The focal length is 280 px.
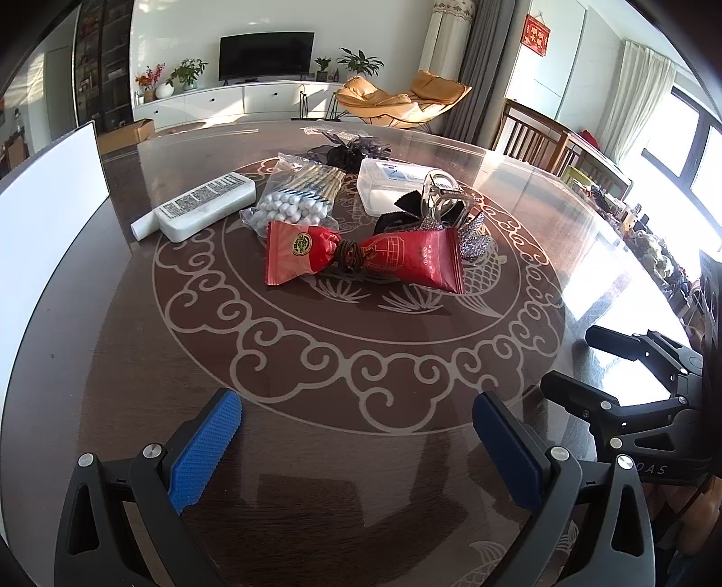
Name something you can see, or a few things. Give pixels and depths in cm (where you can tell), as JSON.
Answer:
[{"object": "white tube", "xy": [203, 208], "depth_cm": 17.8}, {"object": "dark ruffled scrunchie", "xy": [352, 151], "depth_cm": 25.9}, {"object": "round brown table", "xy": [316, 384], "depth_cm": 12.7}, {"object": "white container", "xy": [50, 203]}, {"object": "clear plastic box", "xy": [393, 183]}]

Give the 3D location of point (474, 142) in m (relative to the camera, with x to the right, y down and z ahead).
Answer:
(1.123, -1.599, 2.053)

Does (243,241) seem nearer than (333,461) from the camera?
No

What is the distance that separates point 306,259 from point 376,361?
0.224 feet

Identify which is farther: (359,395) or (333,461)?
(359,395)

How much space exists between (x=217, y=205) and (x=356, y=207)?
116 mm

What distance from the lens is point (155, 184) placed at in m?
0.230

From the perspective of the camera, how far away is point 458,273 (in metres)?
0.166

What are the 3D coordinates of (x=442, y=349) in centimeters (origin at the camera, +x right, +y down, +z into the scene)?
(5.0, 2.0, 15.0)

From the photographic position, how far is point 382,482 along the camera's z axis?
0.336 ft

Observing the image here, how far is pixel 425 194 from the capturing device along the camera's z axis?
7.07 inches

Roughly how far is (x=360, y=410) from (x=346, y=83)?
226.5 cm

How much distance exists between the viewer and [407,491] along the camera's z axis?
0.101 metres

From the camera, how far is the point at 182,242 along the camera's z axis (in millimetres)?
175

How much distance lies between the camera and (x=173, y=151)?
29.5 centimetres

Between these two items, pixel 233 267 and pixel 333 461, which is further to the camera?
pixel 233 267

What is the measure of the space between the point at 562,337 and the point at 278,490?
0.711 ft

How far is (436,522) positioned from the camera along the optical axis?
0.302ft
